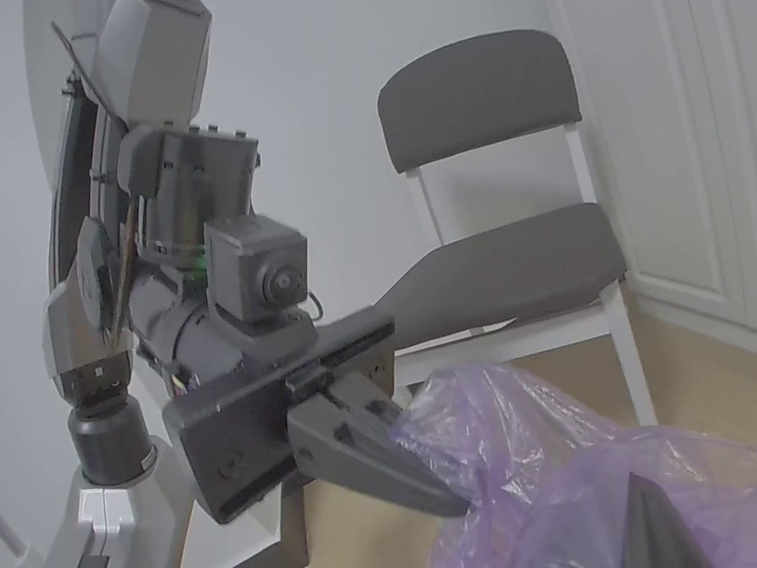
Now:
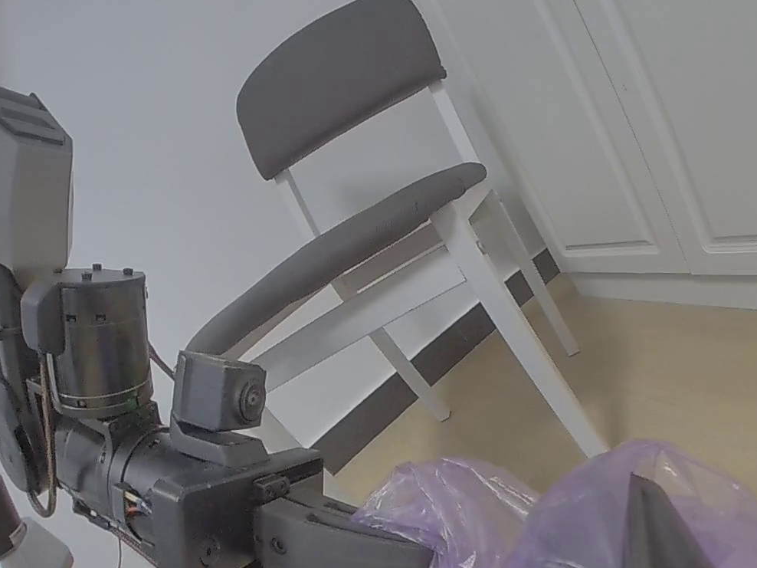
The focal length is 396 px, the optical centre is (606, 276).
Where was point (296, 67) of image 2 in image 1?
[443, 80]
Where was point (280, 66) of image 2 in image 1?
[427, 74]
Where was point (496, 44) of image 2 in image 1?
[624, 93]
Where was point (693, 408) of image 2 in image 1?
[730, 438]
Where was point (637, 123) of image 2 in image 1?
[736, 201]
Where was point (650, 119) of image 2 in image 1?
[748, 202]
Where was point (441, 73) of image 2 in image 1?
[577, 117]
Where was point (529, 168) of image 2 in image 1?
[625, 201]
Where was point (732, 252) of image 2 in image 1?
out of view
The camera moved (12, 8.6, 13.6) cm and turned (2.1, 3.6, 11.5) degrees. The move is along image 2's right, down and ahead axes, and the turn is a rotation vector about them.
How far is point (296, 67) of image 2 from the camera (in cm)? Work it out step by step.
In image 1: (443, 80)
Lens distortion: too large to triangulate
Depth ~ 52.3 cm
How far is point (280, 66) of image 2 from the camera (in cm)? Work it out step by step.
In image 1: (427, 74)
Lens distortion: too large to triangulate
Depth ~ 51.6 cm
